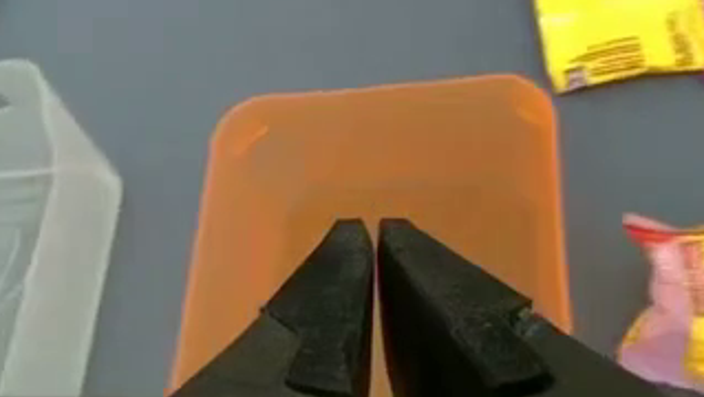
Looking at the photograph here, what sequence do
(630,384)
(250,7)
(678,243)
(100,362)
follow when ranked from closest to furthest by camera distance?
(630,384), (678,243), (100,362), (250,7)

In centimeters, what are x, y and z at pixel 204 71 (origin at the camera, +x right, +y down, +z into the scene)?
(-8.1, -6.9, 38.1)

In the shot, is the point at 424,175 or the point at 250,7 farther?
the point at 250,7

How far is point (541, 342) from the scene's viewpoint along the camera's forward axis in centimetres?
7.0

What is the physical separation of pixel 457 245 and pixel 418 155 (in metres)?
0.04

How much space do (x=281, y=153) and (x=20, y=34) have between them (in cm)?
24.3

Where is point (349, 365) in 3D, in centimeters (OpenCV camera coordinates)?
(0.0, 1.5, 6.5)

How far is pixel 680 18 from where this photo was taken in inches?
12.22

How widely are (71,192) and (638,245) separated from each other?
237mm

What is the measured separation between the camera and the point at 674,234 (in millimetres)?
254

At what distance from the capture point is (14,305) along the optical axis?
342mm

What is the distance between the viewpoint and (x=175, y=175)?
35.7 cm

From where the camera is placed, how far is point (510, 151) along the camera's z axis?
0.28 m

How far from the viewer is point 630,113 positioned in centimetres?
31.0

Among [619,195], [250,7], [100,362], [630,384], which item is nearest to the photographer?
[630,384]

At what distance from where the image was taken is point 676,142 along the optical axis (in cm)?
29.9

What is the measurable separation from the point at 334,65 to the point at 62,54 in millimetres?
176

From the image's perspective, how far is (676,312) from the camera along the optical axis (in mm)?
248

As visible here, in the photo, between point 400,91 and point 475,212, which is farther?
point 475,212

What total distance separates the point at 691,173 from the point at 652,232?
51 mm

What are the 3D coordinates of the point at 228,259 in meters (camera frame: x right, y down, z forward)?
(-0.047, 0.023, 0.272)

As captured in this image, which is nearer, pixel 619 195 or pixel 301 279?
pixel 301 279

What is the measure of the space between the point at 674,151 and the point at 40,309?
0.872 feet
